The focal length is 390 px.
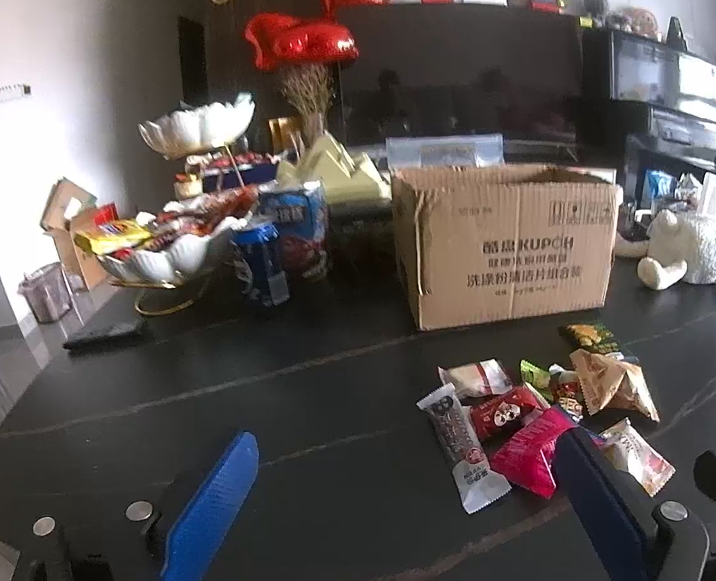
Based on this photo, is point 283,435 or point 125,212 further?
point 125,212

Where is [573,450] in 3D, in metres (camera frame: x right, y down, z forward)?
(0.059, 0.044, 0.090)

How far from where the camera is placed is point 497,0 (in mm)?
1348

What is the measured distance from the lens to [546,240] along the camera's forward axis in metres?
0.359

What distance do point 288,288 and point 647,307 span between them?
0.484m

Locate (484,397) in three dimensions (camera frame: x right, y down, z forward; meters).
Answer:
(0.106, 0.090, 0.308)

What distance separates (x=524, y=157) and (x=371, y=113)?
72.8 cm

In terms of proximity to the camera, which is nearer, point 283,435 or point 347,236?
point 283,435

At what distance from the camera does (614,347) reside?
1.049 feet

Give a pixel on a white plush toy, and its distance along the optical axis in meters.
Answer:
[702,254], 0.400 meters

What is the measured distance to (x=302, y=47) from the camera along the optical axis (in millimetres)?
1300

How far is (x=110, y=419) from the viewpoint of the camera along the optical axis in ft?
1.076

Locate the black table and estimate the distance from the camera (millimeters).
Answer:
(283, 385), 356 millimeters

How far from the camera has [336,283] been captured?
540 millimetres

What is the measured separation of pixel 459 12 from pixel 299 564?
1.935 meters

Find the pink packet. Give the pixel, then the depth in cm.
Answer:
(527, 452), 21.8 cm

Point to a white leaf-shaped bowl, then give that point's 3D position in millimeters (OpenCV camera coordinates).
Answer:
[182,263], at (-224, -37, 458)

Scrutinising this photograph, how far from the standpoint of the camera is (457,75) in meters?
1.554

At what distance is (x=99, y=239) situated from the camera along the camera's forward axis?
465 millimetres

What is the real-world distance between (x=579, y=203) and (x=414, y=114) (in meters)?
1.507

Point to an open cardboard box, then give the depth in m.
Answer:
[505, 247], 0.361 m

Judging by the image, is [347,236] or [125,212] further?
[125,212]

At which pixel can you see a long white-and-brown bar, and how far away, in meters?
(460, 449), 0.247 meters
